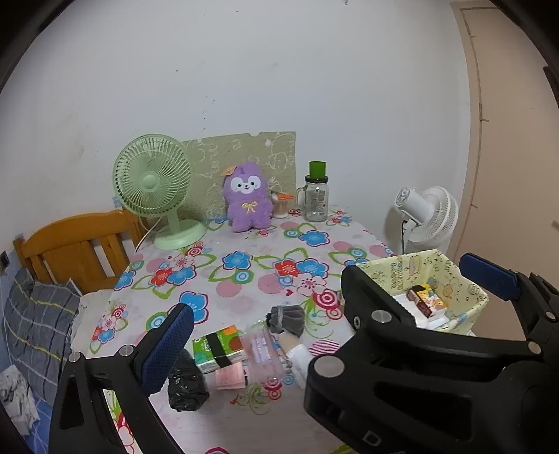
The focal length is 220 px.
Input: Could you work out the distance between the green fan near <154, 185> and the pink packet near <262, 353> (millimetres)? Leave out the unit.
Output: 418
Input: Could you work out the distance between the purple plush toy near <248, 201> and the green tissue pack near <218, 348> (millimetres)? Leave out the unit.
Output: 438
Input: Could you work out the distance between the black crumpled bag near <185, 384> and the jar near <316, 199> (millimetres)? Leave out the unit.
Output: 577
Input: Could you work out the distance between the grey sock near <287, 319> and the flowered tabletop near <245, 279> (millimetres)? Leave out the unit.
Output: 165
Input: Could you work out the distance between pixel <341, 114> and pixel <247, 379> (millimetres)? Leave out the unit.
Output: 804
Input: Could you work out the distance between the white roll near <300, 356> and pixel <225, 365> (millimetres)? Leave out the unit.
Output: 104
